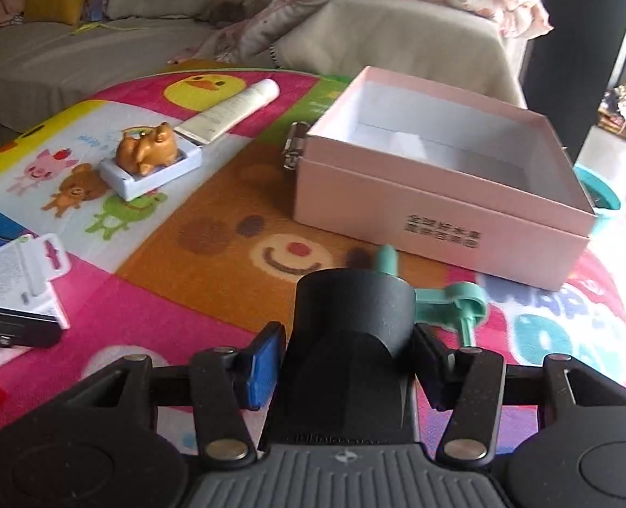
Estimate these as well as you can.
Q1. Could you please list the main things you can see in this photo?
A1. There is an open pink box, a pale tube, a brown animal figurine on a light base, a green plastic item, a black cylindrical object in the gripper, a colourful cartoon cloth and a sofa behind.

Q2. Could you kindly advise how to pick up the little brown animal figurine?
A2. Grip it gently around the body and lift it slowly, keeping the light-coloured base beneath it steady.

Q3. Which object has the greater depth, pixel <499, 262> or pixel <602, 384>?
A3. Pixel <499, 262>

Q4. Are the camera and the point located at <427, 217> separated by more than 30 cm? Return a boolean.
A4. False

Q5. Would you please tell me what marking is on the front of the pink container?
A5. Two lines of dark Chinese characters

